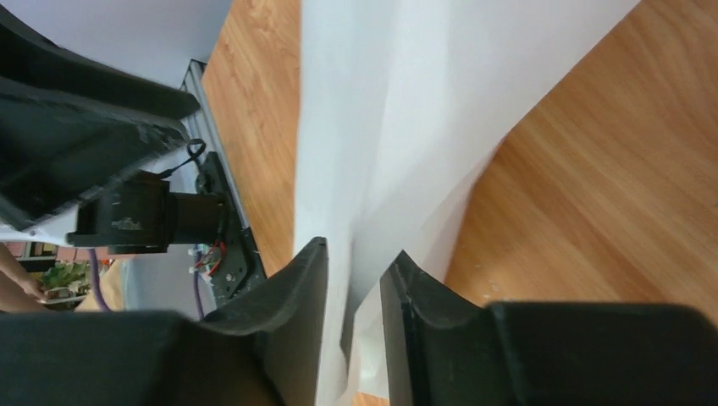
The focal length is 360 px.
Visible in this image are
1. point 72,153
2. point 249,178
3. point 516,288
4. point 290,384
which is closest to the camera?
point 290,384

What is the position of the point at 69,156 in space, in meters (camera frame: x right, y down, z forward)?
(-0.135, -0.021, 0.170)

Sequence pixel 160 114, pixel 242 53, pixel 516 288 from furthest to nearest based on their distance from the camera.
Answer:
pixel 242 53 > pixel 160 114 > pixel 516 288

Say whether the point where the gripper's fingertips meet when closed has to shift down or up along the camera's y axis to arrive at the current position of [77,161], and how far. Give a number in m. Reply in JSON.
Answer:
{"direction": "up", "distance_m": 0.037}

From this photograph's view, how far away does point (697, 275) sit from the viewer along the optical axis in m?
0.146

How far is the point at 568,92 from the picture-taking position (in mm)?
186

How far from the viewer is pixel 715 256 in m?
0.143

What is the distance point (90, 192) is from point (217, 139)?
1.150ft

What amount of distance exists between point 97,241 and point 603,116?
0.418 meters

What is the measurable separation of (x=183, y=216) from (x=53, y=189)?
245 mm

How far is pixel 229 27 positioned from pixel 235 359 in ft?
1.829

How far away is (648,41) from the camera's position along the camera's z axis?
163 mm

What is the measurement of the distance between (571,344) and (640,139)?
176 millimetres

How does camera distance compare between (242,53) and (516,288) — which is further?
(242,53)

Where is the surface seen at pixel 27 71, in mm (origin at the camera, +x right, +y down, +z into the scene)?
(-175, -69, 192)

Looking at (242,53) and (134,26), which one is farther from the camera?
(134,26)

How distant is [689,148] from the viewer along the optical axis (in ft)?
0.494

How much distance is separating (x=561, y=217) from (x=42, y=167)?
0.253m

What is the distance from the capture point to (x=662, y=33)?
0.159 meters

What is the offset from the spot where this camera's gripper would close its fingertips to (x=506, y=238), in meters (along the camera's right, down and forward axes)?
(0.091, 0.003, 0.055)

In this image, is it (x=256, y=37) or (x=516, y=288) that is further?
(x=256, y=37)

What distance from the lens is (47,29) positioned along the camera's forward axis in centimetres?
49.6

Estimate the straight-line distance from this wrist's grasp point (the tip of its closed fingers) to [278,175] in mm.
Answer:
252

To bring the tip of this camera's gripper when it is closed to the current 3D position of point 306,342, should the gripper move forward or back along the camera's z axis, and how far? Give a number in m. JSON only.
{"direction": "back", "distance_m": 0.067}

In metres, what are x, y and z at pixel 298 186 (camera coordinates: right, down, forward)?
(-0.055, -0.014, 0.354)

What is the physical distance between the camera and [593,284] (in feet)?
0.566

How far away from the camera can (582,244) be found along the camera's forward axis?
0.177 metres
